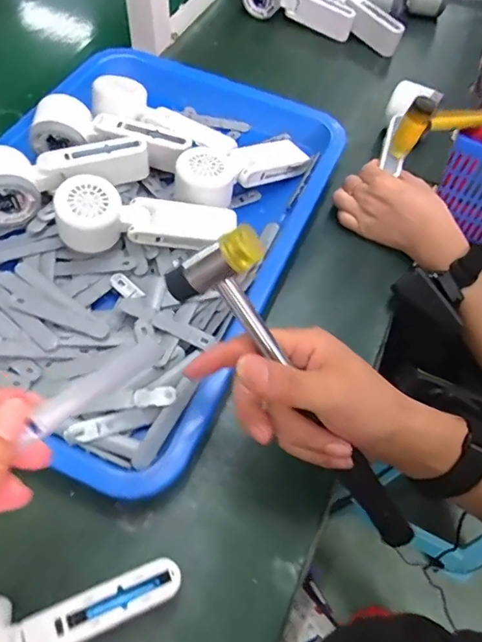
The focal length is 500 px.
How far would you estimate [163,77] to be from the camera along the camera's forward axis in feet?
2.008

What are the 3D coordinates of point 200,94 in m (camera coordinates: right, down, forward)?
(-0.051, -0.281, 0.613)

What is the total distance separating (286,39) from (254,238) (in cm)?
59.2

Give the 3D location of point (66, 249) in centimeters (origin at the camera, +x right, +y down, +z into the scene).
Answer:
(-16.7, -6.8, 47.6)

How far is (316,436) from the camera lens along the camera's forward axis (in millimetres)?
312

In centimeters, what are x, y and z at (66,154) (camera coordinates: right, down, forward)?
(-16.7, -15.9, 47.3)

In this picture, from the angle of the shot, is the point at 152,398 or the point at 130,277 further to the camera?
the point at 130,277

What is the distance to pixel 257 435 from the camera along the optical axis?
0.985 feet

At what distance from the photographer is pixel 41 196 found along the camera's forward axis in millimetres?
495

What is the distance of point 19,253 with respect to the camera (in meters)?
0.473

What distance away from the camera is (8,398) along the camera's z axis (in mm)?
224

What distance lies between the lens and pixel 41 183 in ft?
1.569

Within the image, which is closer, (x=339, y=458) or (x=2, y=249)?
(x=339, y=458)

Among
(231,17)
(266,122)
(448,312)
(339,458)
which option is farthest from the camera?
(231,17)

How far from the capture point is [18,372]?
40.7cm

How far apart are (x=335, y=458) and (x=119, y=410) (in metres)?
0.175

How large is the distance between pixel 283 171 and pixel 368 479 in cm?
34.8

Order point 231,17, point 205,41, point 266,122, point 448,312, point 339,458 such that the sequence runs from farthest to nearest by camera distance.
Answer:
point 231,17 → point 205,41 → point 266,122 → point 448,312 → point 339,458

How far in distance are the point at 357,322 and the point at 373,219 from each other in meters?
0.108

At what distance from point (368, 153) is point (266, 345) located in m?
0.449

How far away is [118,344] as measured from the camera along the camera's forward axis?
42.7 cm

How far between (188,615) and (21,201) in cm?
38.1

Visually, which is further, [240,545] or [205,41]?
[205,41]
